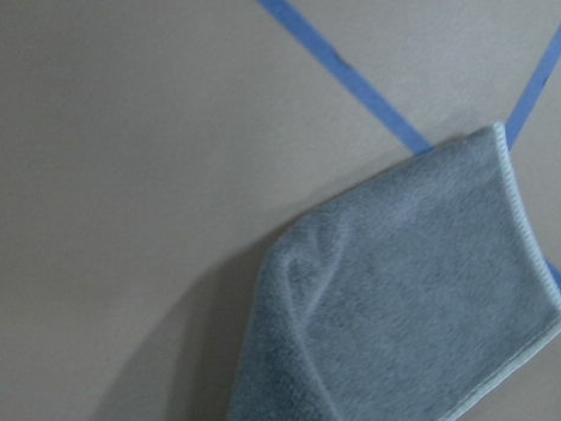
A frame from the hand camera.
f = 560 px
Query: The spot at pixel column 227, row 183 is it farther from camera than the spot at pixel column 531, row 276? Answer yes or no.
Result: No
Query: The spot at pixel column 501, row 323 or the spot at pixel column 157, row 6: which one is nearer the camera?
Result: The spot at pixel column 157, row 6
Query: The spot at pixel column 380, row 97 — depth? A rough figure will do. Don't use digits.
Result: Two hundred fifty-six millimetres
